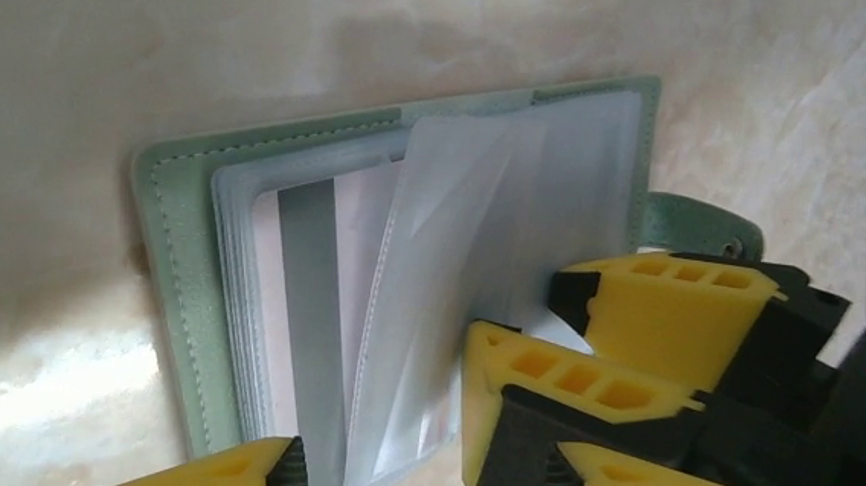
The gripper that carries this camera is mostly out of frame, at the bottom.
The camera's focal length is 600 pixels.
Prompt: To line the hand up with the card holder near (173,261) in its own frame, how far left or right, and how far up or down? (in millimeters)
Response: left: 48 mm; up: 21 mm

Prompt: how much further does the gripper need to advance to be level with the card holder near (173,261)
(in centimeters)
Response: 3.0 cm

